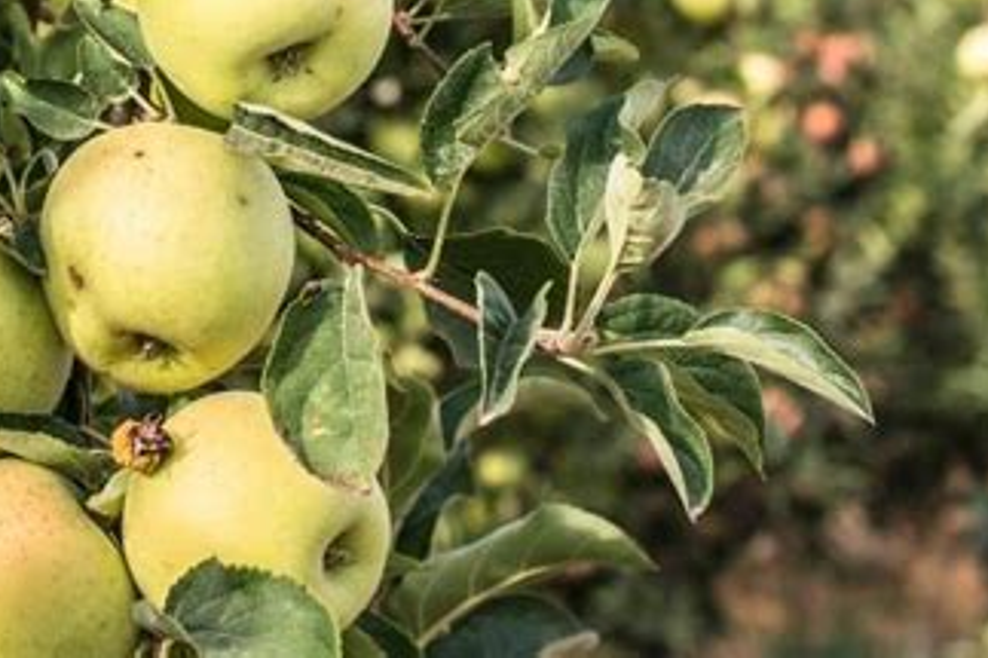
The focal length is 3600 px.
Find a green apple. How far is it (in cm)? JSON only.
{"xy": [252, 509], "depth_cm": 90.8}
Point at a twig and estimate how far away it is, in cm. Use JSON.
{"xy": [423, 286], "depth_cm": 95.8}
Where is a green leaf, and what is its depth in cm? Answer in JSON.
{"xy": [506, 567], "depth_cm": 113.7}
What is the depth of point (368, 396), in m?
0.897
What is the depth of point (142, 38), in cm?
94.5
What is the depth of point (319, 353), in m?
0.903
